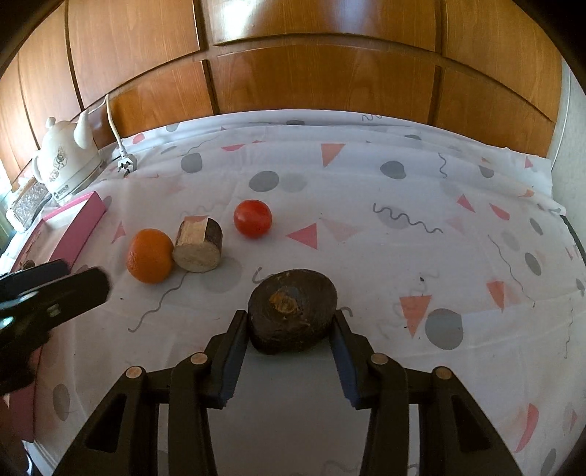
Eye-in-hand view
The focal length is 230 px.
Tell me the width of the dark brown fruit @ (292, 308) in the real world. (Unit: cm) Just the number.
4

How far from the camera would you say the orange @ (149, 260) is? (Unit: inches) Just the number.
5

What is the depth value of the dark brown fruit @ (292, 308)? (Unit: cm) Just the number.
10

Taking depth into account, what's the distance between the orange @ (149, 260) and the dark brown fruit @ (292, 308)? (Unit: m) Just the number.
0.10

